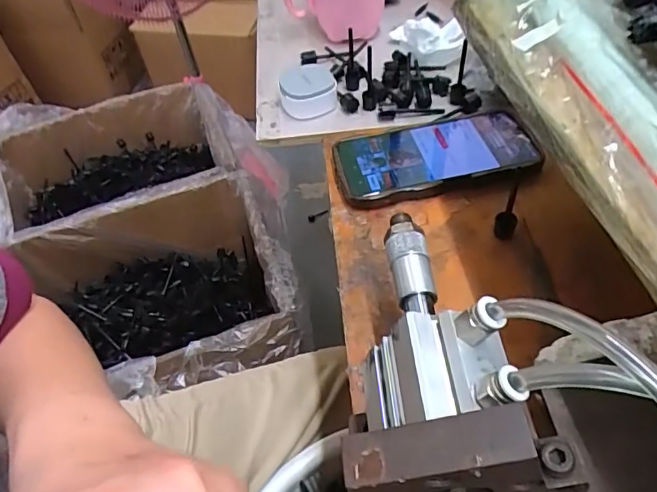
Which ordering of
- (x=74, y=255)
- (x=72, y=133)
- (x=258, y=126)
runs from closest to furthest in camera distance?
(x=258, y=126) → (x=74, y=255) → (x=72, y=133)

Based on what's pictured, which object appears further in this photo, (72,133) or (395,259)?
(72,133)

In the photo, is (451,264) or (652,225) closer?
(652,225)

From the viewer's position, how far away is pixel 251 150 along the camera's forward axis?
3.545ft

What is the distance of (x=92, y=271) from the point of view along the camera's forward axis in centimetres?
84.3

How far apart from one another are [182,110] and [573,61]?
36.71 inches

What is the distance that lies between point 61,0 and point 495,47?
5.026 feet

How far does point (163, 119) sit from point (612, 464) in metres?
1.023

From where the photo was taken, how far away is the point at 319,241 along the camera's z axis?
4.411 ft

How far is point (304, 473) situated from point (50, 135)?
35.79 inches

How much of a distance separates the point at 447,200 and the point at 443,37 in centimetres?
21.2

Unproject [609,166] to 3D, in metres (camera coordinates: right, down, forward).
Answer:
(0.120, -0.034, 0.209)

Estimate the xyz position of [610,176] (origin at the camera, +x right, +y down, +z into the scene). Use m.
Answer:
(0.118, -0.029, 0.205)

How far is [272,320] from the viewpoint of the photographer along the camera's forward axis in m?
0.636

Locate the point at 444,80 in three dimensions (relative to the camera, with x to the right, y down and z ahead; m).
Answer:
(0.114, -0.162, 0.479)

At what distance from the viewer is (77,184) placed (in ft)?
3.379

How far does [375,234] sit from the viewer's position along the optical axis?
0.377 m

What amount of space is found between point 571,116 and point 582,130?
0.033ft

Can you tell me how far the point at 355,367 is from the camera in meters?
0.309

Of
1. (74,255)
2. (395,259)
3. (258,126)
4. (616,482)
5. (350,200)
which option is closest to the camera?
(616,482)

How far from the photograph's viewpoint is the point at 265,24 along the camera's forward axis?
608 mm

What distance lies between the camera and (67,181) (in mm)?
1064

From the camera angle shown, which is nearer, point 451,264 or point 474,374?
point 474,374
